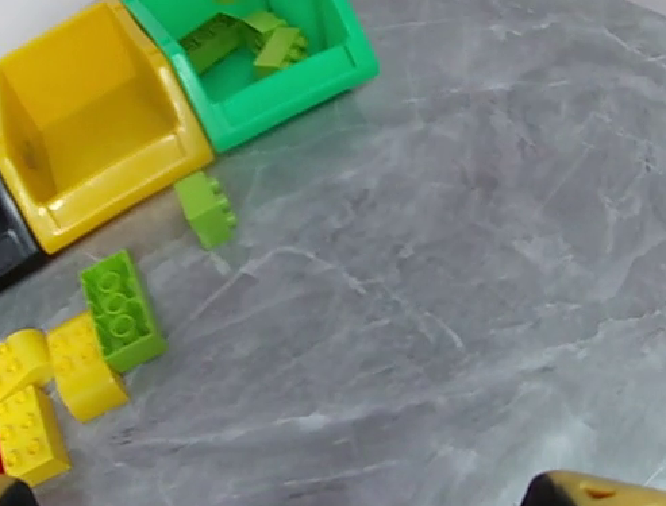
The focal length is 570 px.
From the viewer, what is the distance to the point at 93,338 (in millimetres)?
283

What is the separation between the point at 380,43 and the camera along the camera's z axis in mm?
415

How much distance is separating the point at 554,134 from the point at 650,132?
0.235 ft

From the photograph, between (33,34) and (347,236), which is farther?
(33,34)

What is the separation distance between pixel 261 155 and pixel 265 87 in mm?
48

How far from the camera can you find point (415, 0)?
0.444 metres

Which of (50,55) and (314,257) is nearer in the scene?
(314,257)

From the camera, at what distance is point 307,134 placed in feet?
1.212

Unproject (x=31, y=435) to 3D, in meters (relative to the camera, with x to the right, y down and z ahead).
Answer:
(-0.154, 0.097, 0.253)

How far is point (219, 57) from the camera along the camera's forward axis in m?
0.422

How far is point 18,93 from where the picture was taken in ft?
1.278

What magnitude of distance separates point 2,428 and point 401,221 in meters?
0.249

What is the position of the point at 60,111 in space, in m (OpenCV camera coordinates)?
(-0.225, -0.117, 0.422)

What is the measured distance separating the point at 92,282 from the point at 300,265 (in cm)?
12.0

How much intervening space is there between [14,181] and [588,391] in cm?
33.2

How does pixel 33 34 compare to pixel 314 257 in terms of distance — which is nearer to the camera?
pixel 314 257

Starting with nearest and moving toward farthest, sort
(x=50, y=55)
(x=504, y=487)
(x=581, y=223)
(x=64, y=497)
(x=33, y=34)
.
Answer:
(x=504, y=487)
(x=64, y=497)
(x=581, y=223)
(x=50, y=55)
(x=33, y=34)

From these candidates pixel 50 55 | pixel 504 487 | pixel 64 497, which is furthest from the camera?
pixel 50 55

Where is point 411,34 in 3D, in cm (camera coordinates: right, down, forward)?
(6.3, -16.8, 41.6)

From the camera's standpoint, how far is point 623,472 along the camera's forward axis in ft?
0.718

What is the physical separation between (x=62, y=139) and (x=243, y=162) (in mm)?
166

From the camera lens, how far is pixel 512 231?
30.3cm

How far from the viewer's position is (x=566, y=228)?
297 mm
